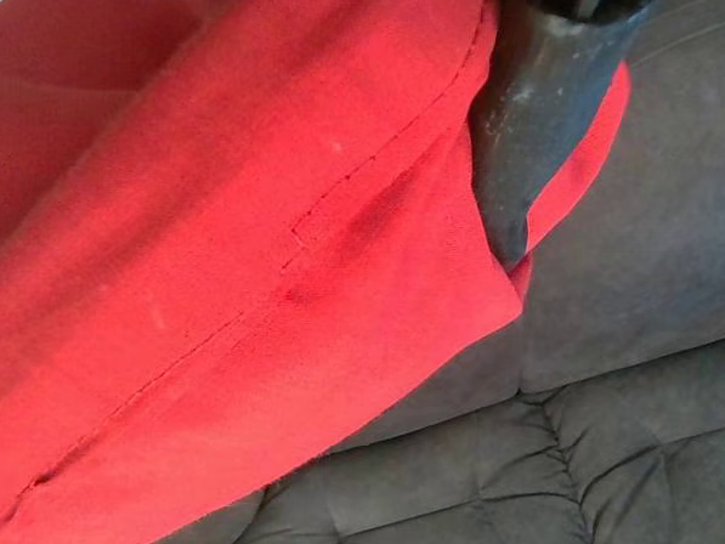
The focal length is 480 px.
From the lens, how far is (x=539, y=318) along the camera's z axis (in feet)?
2.051

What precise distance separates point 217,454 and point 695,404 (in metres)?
0.851

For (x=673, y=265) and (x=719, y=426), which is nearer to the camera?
(x=673, y=265)

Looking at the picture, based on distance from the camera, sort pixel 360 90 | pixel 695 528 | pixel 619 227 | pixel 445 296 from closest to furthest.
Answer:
pixel 360 90
pixel 445 296
pixel 619 227
pixel 695 528

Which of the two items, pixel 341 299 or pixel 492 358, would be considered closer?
pixel 341 299

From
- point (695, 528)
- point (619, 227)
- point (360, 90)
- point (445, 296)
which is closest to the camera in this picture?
point (360, 90)

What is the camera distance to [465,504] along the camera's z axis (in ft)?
2.465

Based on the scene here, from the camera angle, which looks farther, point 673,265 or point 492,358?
point 492,358

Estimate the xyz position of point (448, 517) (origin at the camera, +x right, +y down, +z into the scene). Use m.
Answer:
(0.136, 0.388, 0.747)

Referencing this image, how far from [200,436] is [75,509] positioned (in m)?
0.021

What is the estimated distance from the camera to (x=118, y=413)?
0.064 meters

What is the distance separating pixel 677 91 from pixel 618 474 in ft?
1.864

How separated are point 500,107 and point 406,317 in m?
0.033

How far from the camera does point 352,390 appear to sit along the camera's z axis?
0.255ft

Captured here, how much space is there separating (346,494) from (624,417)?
46.2cm

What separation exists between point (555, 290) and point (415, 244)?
1.860 ft

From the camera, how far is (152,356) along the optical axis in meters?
0.062

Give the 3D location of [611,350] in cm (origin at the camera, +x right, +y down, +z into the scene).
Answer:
(36.8, 11.6, 69.8)

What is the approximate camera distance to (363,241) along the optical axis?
63mm

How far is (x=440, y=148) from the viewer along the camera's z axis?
0.198ft

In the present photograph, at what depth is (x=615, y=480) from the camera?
0.726m

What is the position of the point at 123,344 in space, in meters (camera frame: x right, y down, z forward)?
(-0.030, 0.009, 0.061)

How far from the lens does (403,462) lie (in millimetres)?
778
